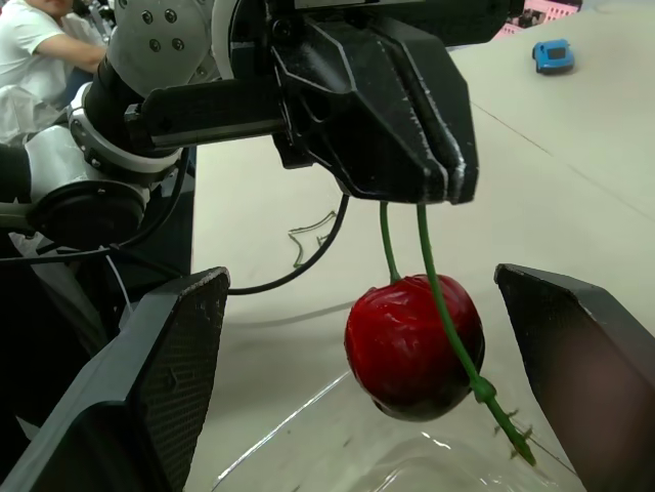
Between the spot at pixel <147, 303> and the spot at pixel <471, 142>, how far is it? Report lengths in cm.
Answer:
6.1 centimeters
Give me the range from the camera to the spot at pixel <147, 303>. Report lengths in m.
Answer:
0.072 meters
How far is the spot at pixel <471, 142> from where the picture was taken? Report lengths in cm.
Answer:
6.0 centimeters
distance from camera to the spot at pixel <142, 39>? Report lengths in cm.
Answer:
18.5 centimeters
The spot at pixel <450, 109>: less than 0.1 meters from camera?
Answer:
yes
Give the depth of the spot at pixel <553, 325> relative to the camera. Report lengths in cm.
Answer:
7.7 centimeters
